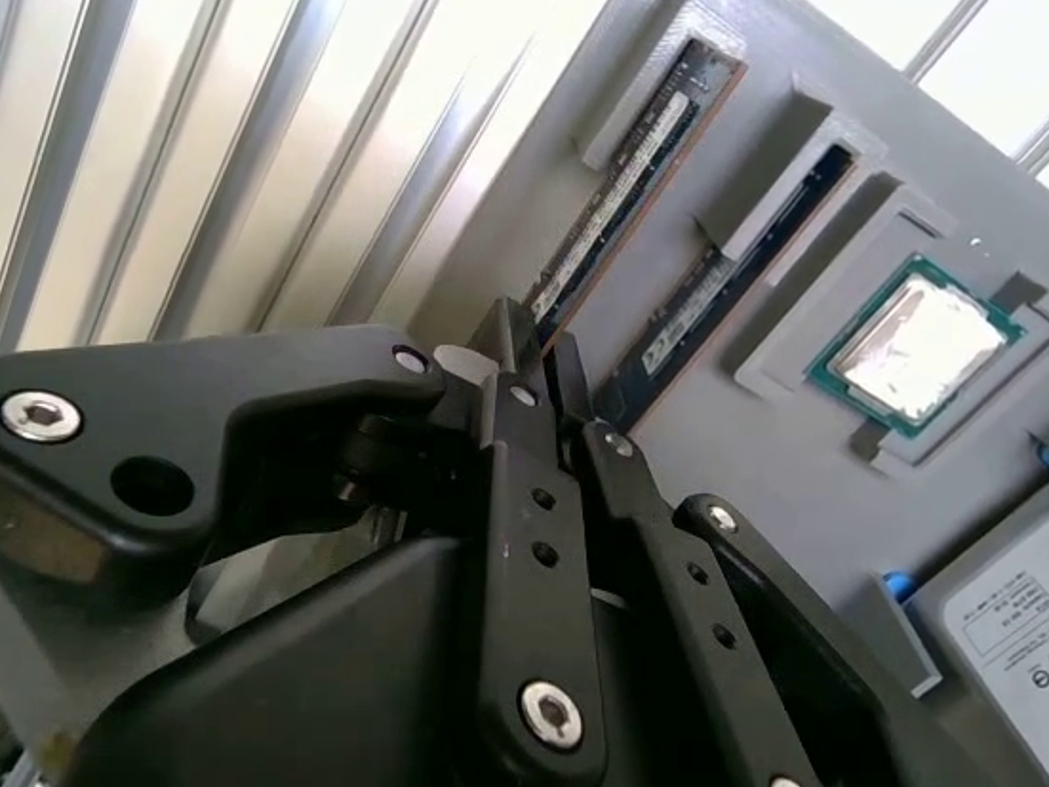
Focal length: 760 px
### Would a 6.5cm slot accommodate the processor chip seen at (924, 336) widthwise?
Yes

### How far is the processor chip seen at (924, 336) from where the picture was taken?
17.8cm

